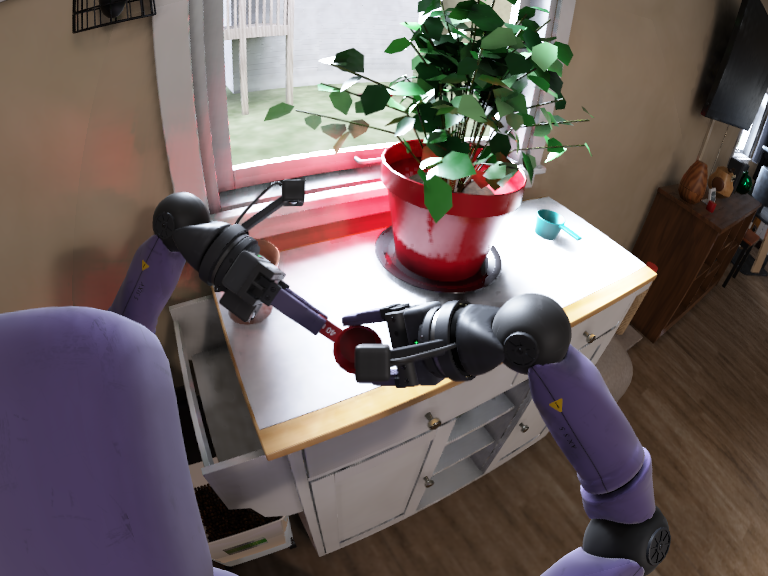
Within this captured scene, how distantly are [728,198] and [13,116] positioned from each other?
3151 mm

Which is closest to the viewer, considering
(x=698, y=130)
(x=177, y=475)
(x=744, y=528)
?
(x=177, y=475)

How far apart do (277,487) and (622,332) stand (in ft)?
6.486

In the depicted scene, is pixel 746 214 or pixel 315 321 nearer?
pixel 315 321

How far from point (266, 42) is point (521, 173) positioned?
25.827ft

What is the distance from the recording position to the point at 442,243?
2.230 feet

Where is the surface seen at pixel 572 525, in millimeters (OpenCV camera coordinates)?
(680, 857, 1142)

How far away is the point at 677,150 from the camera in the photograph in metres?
1.591

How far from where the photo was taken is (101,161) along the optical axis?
0.553 metres

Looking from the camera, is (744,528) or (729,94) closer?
(744,528)

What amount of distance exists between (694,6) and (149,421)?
2.072 m

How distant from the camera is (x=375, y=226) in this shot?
0.967m

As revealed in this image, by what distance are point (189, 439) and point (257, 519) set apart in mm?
421

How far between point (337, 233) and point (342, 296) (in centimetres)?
26.3

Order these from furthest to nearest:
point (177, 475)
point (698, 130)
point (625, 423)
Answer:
point (698, 130)
point (625, 423)
point (177, 475)

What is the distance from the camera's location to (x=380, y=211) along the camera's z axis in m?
0.928

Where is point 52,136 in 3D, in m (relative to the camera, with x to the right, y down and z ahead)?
(-0.565, -0.258, 0.474)

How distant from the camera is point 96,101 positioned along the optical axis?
1.602ft

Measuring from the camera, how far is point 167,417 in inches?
5.67

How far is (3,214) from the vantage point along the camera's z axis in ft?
1.586

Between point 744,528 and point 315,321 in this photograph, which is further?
point 744,528

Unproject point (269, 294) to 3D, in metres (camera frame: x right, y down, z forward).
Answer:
(-0.108, 0.006, 0.365)

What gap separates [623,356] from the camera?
1.436 m
